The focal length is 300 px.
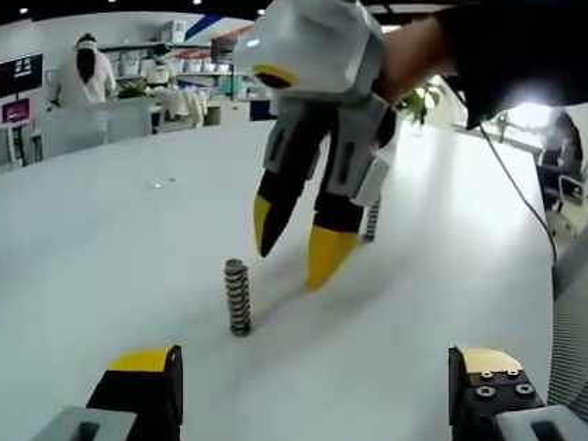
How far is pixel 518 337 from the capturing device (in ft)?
0.63

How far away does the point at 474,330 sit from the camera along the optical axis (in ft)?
0.68

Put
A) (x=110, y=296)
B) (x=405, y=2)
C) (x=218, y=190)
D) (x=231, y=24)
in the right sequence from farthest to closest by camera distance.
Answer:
1. (x=231, y=24)
2. (x=405, y=2)
3. (x=218, y=190)
4. (x=110, y=296)

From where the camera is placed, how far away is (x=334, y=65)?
0.14 metres

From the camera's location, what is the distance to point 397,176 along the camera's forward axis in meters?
0.62

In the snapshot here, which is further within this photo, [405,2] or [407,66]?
[405,2]

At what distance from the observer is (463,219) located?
0.43m

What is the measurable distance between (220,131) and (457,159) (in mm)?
867

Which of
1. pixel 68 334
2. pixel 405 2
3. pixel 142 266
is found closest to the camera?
pixel 68 334

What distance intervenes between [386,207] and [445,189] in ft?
0.69

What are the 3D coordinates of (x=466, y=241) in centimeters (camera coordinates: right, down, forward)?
(23.5, 2.9, 35.7)

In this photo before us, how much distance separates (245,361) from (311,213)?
0.863 feet

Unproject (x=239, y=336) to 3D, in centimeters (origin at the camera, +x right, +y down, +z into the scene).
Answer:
(-4.0, 8.4, 20.4)

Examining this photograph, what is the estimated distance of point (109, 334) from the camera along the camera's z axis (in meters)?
0.18

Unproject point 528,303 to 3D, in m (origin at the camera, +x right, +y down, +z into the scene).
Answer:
(0.244, 0.087, 0.230)

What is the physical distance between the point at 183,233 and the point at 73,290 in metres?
0.15

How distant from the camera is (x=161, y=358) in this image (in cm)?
9.0

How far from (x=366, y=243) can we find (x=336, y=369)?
0.618 ft

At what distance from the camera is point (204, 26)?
12.791 feet

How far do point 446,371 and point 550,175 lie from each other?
301.9 cm

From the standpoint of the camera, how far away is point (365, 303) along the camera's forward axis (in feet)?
0.80

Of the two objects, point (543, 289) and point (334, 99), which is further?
point (543, 289)

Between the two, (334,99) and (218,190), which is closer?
(334,99)
